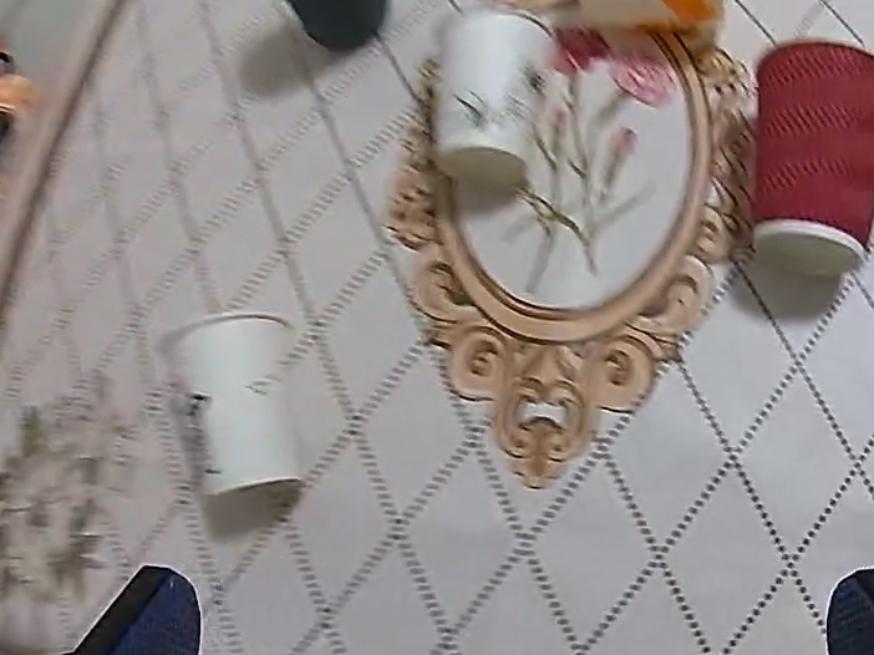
Would a block dropped immediately to the image-right of the white paper cup @ column 499, row 51 crowd the space between the white paper cup @ column 499, row 51 and the red ribbed cup @ column 824, row 96? Answer: Yes.
If a robot asked for the item further left, in the camera's view, chose wrongly, which did it take, the white paper cup @ column 499, row 51 or the red ribbed cup @ column 824, row 96? Answer: The red ribbed cup.
